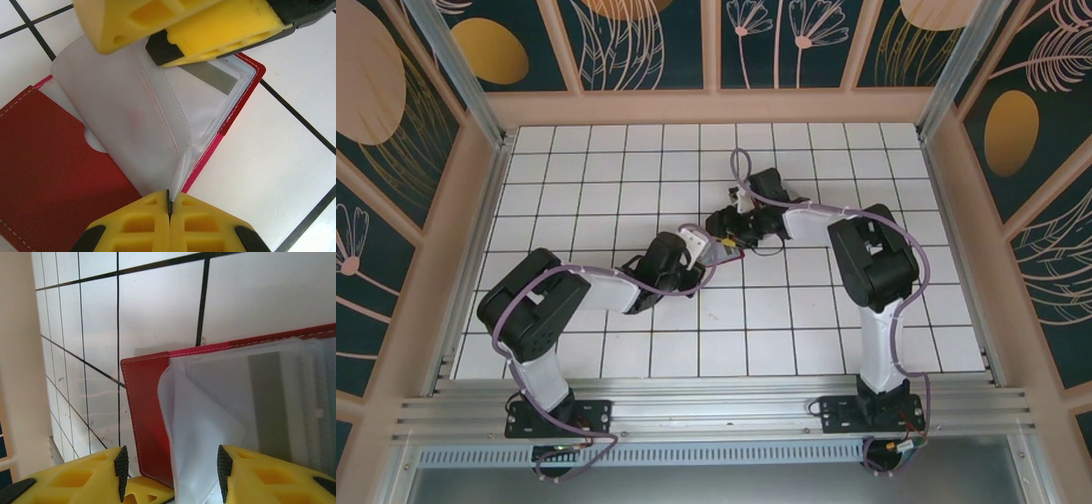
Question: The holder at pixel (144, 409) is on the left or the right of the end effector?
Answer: left

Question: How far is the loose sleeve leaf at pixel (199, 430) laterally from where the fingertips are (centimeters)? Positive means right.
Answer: 1.6

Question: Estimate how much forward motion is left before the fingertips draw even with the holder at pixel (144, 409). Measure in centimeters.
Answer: 6.7

